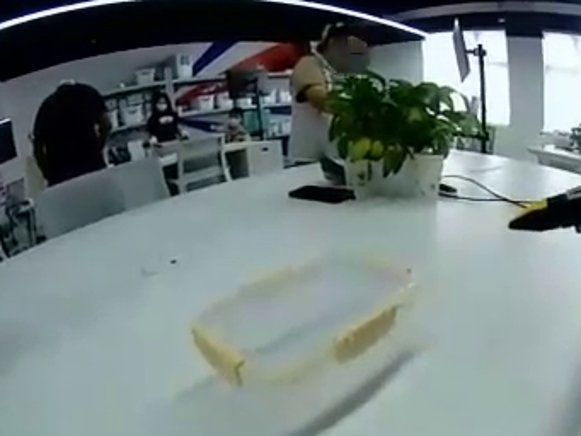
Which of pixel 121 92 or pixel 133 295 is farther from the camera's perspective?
pixel 121 92

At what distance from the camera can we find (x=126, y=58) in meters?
5.479

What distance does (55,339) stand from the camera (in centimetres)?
38.1

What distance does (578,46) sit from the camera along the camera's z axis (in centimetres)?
361.4

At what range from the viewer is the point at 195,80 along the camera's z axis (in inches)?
234.76

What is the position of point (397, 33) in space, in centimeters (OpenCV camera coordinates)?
(187.6, -361.0, 599.2)

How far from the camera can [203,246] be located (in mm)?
638

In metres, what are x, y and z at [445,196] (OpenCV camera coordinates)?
(0.384, -0.067, 0.851)

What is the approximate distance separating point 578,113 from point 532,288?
17.516 feet

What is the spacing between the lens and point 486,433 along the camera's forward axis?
7.72 inches

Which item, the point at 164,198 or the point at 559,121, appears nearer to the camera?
the point at 164,198

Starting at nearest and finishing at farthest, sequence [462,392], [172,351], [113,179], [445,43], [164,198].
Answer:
1. [462,392]
2. [172,351]
3. [113,179]
4. [164,198]
5. [445,43]

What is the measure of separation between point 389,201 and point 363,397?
622 millimetres

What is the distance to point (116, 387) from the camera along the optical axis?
0.288 m

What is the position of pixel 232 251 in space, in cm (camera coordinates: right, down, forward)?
(-9.7, 5.3, 59.6)

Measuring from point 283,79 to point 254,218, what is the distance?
219.40 inches

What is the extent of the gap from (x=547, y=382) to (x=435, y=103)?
2.204 ft

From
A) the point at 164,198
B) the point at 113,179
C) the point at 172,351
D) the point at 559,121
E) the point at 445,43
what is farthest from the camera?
the point at 445,43

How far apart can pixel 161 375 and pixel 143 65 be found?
6615 millimetres

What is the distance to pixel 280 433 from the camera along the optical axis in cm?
22.6

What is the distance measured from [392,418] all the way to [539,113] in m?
5.629

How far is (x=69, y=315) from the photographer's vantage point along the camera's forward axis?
1.450ft

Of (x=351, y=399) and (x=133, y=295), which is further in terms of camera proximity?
(x=133, y=295)
